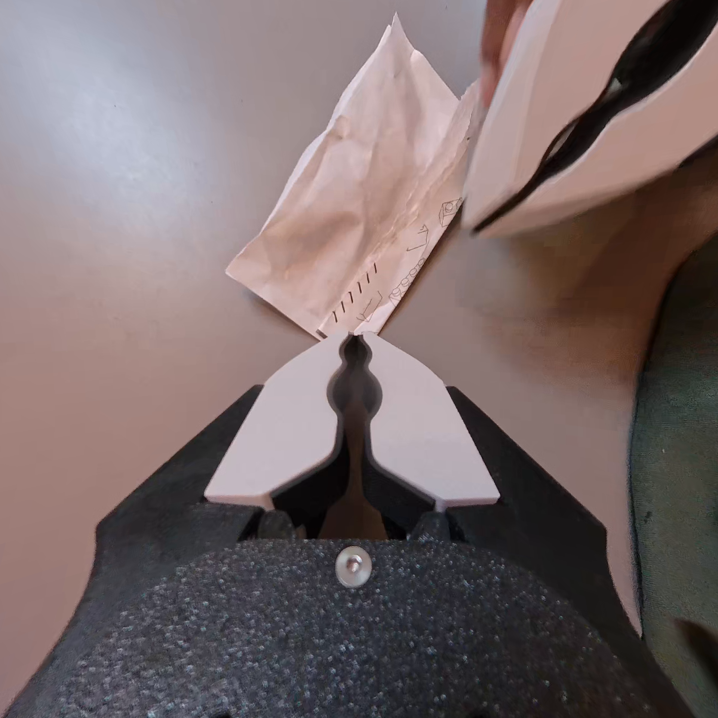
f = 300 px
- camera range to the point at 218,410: 0.13 metres
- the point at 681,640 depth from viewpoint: 0.15 metres
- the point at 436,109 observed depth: 0.15 metres
